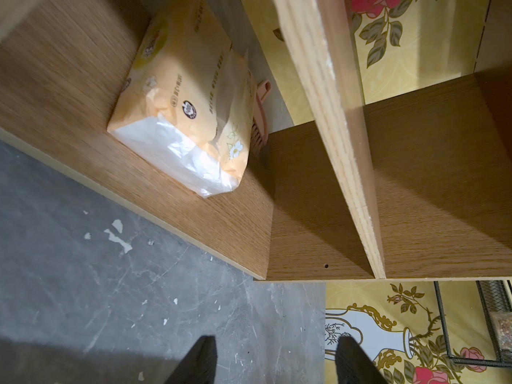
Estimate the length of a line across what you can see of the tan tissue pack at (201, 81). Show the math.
True size ≈ 12.8 cm
Endpoints: (165, 172), (223, 30)
Size in pixels = sqrt((223 - 165)^2 + (172 - 30)^2) = 153 px
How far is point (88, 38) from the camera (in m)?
0.158
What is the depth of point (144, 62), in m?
0.169
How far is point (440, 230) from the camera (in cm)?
27.1
